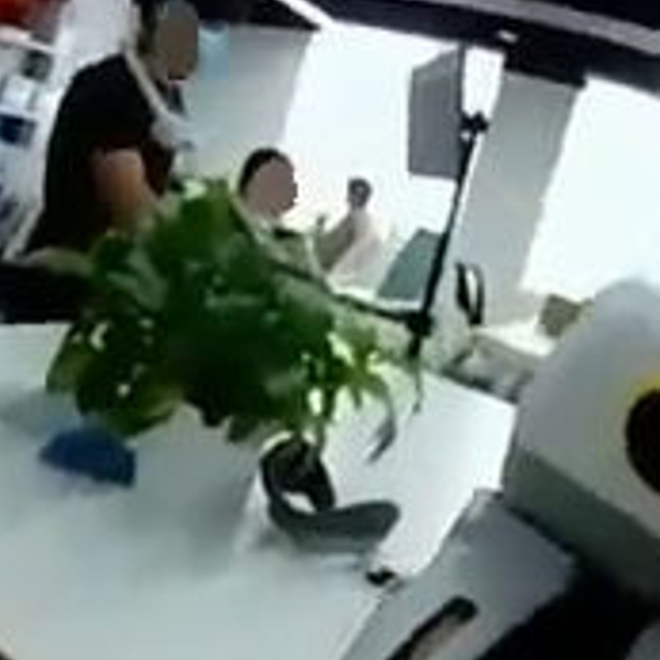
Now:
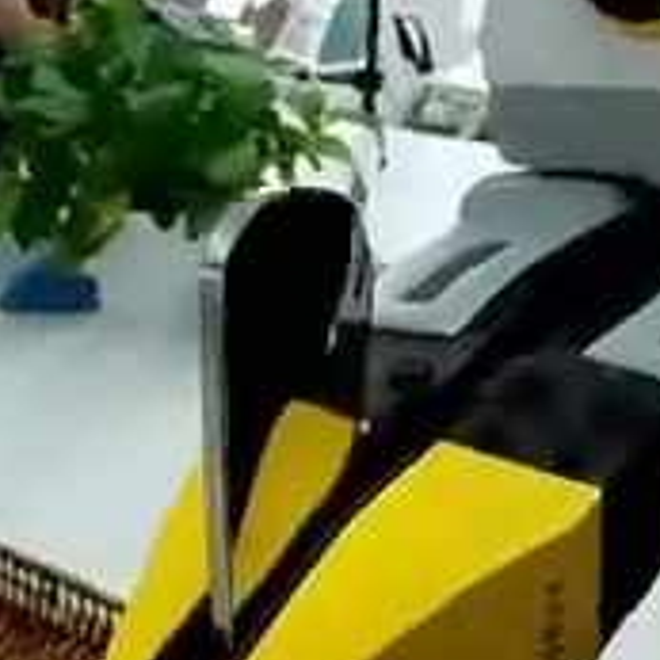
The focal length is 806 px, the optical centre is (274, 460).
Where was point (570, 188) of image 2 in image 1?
moved
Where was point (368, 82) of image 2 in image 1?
[419, 324]
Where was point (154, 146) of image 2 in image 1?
[217, 348]
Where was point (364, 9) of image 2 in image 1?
[431, 253]
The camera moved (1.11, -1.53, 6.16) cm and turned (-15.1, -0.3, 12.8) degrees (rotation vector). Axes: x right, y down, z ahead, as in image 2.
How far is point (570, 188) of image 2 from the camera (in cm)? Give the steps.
In image 1: it moved, so can't triangulate
Depth ≈ 13.7 cm
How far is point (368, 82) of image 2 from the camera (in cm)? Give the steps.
In image 1: (419, 324)
Lens distortion: too large to triangulate
Depth ≈ 187.7 cm
